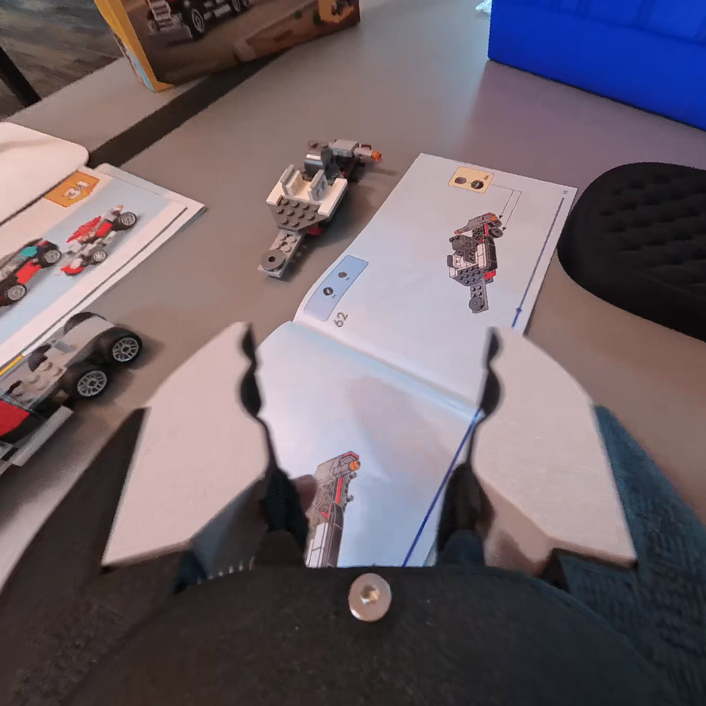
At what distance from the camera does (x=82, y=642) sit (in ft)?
0.17

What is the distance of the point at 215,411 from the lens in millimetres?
88

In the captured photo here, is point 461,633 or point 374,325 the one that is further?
point 374,325

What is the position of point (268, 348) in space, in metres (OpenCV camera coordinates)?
(-0.048, -0.003, 0.213)

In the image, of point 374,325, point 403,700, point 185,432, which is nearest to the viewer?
point 403,700

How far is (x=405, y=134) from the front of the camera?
0.31 metres

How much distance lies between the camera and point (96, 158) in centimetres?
34.8

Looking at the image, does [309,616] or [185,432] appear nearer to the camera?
[309,616]

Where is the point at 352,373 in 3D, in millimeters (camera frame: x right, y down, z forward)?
(0, 11, 199)

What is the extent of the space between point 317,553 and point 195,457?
0.11m

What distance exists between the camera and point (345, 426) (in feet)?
0.61

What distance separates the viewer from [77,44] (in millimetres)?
2432

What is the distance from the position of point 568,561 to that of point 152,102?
0.51 meters

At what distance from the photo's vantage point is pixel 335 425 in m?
0.19

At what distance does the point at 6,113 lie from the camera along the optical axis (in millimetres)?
2023

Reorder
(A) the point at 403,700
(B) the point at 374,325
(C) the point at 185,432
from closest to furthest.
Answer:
(A) the point at 403,700, (C) the point at 185,432, (B) the point at 374,325

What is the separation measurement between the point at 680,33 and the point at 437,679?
40.5 centimetres

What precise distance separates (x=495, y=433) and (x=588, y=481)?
0.02 m

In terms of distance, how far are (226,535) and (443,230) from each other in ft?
0.77

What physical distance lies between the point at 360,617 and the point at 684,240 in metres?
0.26

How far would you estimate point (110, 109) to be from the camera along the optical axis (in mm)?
392

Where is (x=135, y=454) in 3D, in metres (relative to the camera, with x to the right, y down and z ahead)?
(-0.045, 0.021, 0.078)
